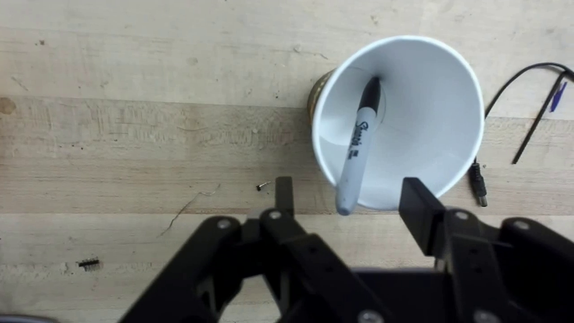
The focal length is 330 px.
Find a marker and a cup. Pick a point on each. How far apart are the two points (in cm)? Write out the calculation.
Marker: pixel (358, 143), depth ≈ 18.2 cm
Cup: pixel (441, 112), depth ≈ 18.9 cm
Gap across the image ≈ 5.3 cm
Depth gap = 18.9 - 18.2 = 0.7 cm
Distance = √(gap across the image² + depth gap²) = √(5.3² + 0.7²) = 5.3 cm
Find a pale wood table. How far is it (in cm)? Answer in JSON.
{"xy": [135, 175], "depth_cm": 26.4}
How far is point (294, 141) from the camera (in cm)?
27.1
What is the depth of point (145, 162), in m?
0.26
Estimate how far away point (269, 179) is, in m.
0.28
